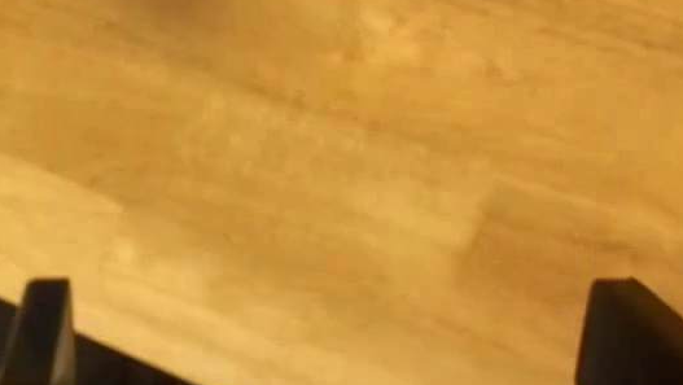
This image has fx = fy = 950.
### distance camera the spot at (48, 198)
(Unit: millimeters)
423 millimetres

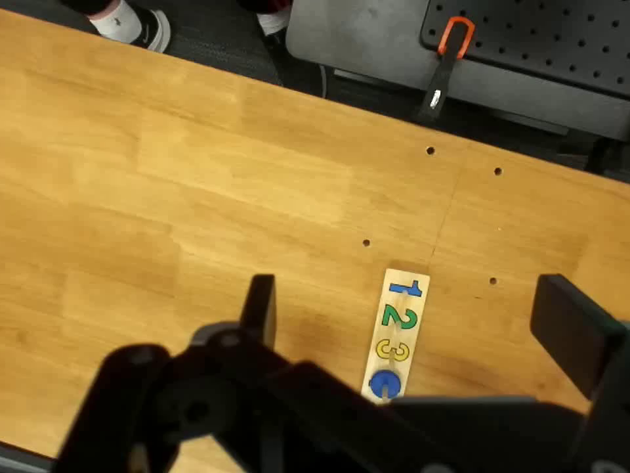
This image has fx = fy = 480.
### distance camera the spot at (210, 273)
(Unit: millimeters)
621 millimetres

